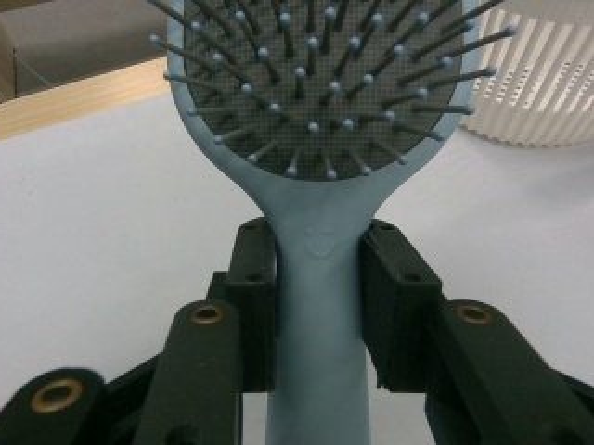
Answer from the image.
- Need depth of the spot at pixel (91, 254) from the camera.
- 225 millimetres
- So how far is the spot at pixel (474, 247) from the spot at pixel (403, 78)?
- 167 millimetres
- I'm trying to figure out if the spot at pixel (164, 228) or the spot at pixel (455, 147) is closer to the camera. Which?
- the spot at pixel (164, 228)
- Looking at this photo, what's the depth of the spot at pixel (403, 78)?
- 81 millimetres
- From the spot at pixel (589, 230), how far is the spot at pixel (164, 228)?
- 242 millimetres
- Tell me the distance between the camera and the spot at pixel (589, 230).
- 229 millimetres
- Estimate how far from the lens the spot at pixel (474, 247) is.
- 223 millimetres
